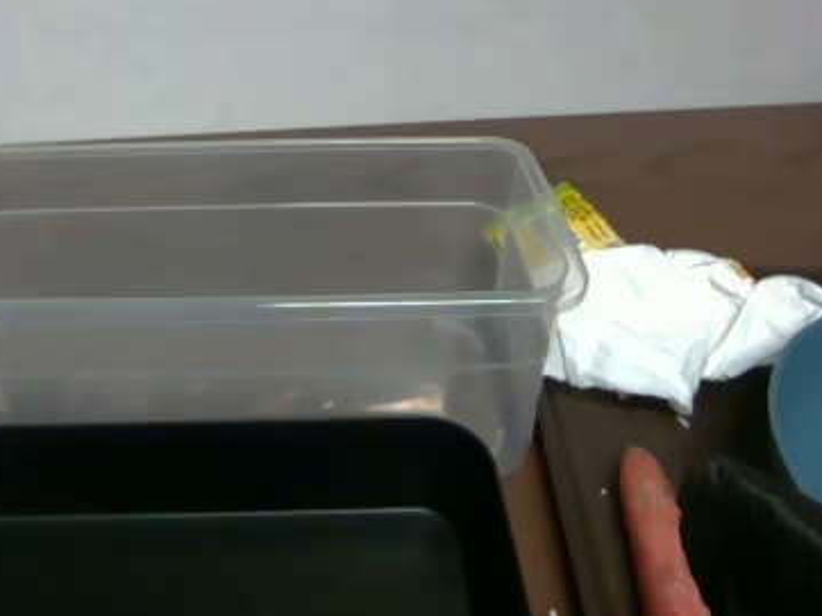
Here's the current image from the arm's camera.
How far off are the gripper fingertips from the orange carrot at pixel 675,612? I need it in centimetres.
18.6
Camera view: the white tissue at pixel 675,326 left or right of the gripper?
right
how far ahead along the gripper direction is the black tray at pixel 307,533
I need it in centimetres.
13.0
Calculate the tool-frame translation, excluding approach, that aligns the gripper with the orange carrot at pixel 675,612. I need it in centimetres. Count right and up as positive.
(10.5, -13.0)
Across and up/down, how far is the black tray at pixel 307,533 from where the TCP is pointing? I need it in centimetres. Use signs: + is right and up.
(-1.0, -15.0)
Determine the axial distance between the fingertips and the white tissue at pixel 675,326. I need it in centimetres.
20.8
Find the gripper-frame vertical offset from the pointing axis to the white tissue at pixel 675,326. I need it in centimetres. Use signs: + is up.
-10.7
